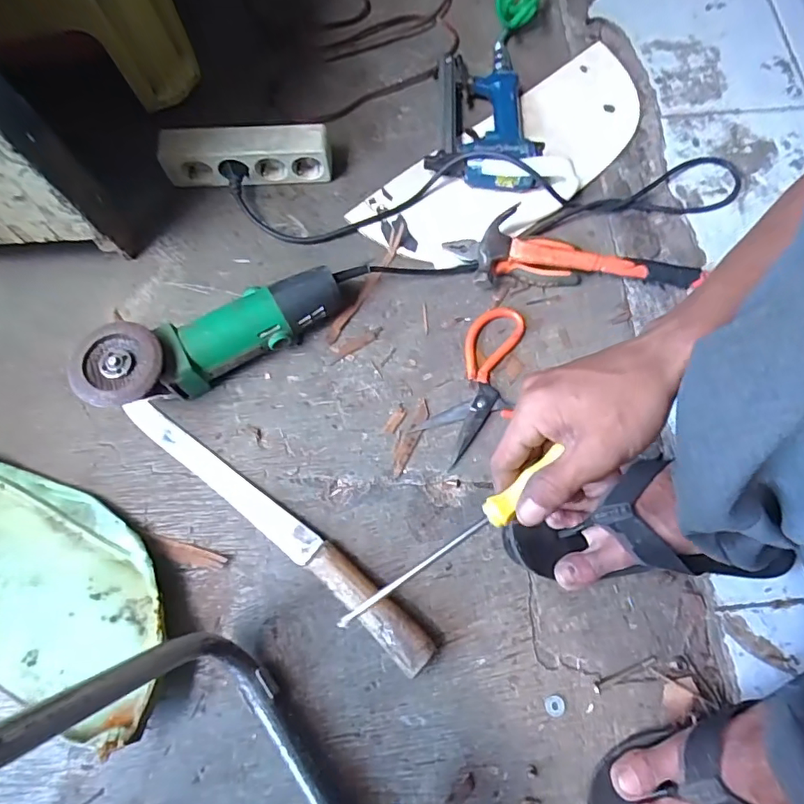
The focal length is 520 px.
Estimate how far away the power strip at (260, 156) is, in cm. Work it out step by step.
Endpoints: (157, 159), (331, 153)
Physical size ~ 21.1 cm
Size in pixels = sqrt((331 - 157)**2 + (159 - 153)**2) = 174 px
Depth = focal length * physical size / size in pixels = 520 * 21.1 / 174 = 63.1 cm
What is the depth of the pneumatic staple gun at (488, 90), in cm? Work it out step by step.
Endpoints: (501, 38), (501, 191)
Physical size ~ 19.5 cm
Size in pixels = 191 - 38 = 153 px
Depth = focal length * physical size / size in pixels = 520 * 19.5 / 153 = 66.3 cm
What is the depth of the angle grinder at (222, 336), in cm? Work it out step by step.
Endpoints: (68, 377), (343, 304)
Physical size ~ 29.5 cm
Size in pixels = sqrt((343 - 68)**2 + (377 - 304)**2) = 285 px
Depth = focal length * physical size / size in pixels = 520 * 29.5 / 285 = 53.8 cm
